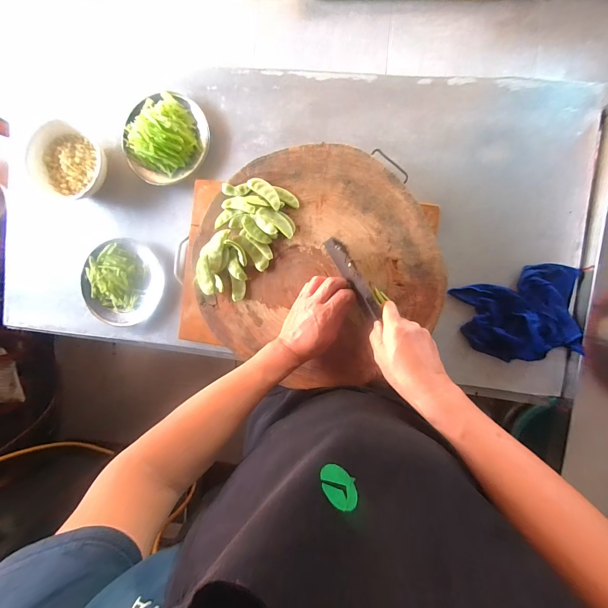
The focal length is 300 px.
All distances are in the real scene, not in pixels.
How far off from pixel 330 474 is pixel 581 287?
60.0 centimetres

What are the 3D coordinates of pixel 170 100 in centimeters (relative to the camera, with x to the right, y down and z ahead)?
(-26.4, -40.4, 58.7)

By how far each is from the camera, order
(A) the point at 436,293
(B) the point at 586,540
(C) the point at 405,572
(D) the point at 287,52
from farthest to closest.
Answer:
(D) the point at 287,52, (A) the point at 436,293, (B) the point at 586,540, (C) the point at 405,572

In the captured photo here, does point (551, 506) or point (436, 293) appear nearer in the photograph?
point (551, 506)

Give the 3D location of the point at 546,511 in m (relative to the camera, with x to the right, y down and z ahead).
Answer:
(0.230, 0.196, 0.280)

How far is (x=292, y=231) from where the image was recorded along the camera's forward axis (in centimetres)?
49.3

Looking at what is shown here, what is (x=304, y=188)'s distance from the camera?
49.6 centimetres

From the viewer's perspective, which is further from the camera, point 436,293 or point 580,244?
point 580,244

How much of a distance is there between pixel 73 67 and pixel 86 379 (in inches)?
56.61

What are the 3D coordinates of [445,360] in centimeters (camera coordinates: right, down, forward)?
(29.0, 11.5, 60.4)

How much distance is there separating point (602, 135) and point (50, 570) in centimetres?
94.2

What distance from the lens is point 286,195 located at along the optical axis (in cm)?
49.3

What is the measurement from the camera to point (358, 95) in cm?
56.4

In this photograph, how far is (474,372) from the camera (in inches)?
23.35

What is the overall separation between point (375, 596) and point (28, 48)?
2.062 metres

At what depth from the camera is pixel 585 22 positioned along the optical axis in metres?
1.038

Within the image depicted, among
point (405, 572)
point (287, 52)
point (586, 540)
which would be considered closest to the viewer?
point (405, 572)

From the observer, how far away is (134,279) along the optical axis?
24.91 inches

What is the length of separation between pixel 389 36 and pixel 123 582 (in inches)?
64.11

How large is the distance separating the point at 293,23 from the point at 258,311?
1290 millimetres

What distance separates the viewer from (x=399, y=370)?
37.6 cm

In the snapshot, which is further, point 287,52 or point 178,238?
point 287,52

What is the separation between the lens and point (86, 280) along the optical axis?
64.3 cm
